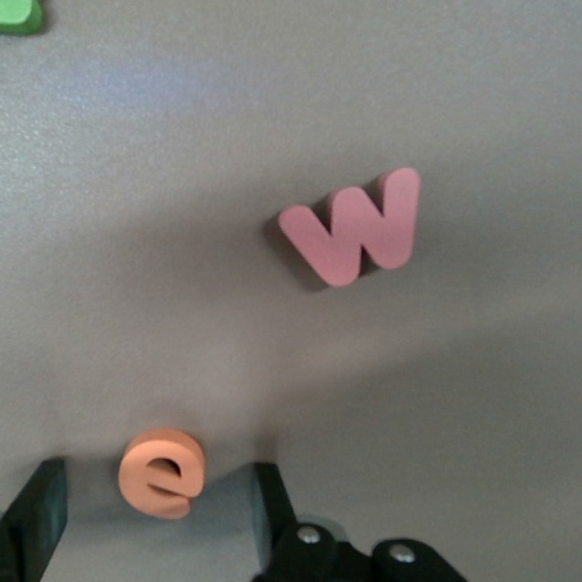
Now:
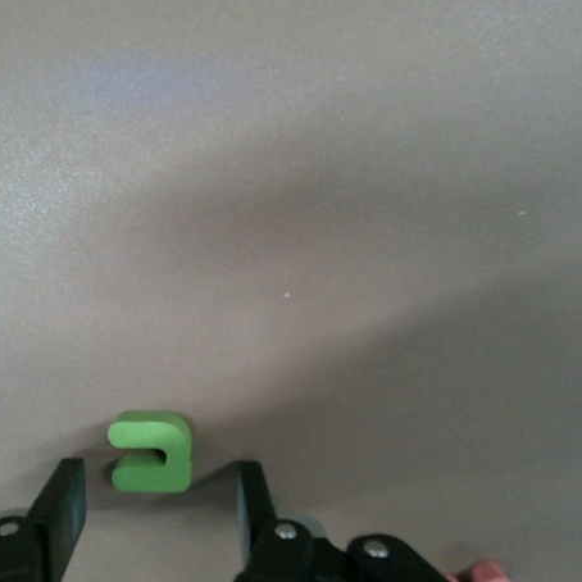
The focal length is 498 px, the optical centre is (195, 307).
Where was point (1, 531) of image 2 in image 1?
on the gripper
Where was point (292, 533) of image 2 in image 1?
on the gripper
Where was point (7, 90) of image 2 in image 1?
out of view
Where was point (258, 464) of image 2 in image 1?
on the gripper
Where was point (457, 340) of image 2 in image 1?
out of view
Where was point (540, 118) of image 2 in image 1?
out of view
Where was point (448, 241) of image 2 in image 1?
out of view
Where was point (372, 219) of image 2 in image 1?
out of view
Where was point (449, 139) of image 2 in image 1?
out of view
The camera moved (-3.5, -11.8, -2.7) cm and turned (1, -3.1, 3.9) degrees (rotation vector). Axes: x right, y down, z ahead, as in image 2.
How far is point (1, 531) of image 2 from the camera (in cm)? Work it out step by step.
Match in image 1: it moves with the camera, so can't triangulate
Depth by eye ~ 11.4 cm
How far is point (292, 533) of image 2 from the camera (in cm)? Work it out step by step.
Match in image 1: it moves with the camera, so can't triangulate
Depth by eye ~ 11.3 cm
